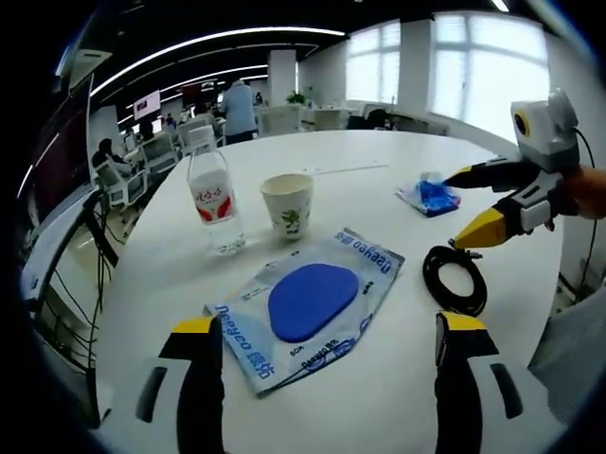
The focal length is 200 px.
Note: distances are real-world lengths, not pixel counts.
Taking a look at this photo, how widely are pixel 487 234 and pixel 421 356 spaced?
132 mm

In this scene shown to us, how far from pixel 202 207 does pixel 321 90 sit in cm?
585.9

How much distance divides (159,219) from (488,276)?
650 mm

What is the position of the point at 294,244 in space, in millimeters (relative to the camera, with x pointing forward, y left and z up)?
(289, 42, -16)

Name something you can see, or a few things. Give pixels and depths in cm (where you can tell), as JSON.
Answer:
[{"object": "coiled black cable", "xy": [456, 281]}, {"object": "round white table", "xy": [360, 180], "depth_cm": 47.0}, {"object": "crumpled blue wrapper", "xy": [431, 194], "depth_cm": 37.9}, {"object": "water bottle", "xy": [215, 200]}, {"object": "paper cup", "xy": [287, 202], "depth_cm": 24.8}]

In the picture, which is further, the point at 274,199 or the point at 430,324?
the point at 274,199

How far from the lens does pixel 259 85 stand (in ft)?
15.169

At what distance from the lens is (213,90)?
2175 mm

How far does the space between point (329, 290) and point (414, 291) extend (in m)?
0.104

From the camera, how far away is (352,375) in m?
0.148

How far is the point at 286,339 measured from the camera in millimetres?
169

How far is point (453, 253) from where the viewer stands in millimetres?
254

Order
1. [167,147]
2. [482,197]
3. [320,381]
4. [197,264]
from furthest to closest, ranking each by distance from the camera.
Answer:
[167,147] > [482,197] > [197,264] > [320,381]

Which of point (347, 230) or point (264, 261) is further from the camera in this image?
point (347, 230)

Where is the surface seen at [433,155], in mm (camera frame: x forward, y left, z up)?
(727, -478, 337)

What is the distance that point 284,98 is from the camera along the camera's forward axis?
15.635ft

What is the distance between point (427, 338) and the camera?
17.1 cm

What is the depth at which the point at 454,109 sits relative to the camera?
1788mm
